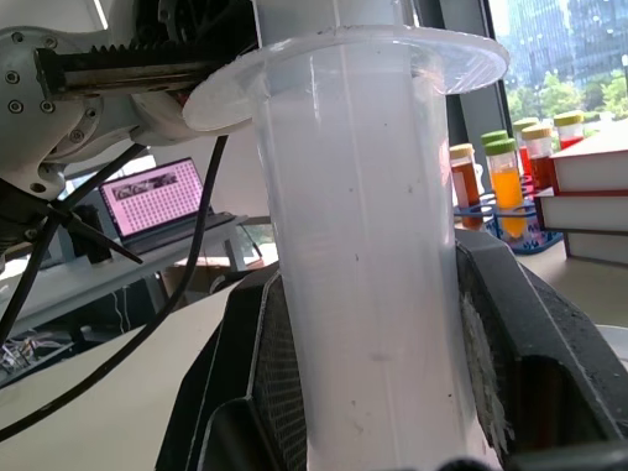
The z-distance from the camera to the spot at pixel (449,305) is 0.081 m.
The distance from the camera to the spot at pixel (575,231) is 0.449 m.
Of the spot at pixel (325,437) and the spot at pixel (22,68), the one in front from the camera's view is the spot at pixel (325,437).
The distance from the camera to the spot at pixel (277,230) is 0.084 m.
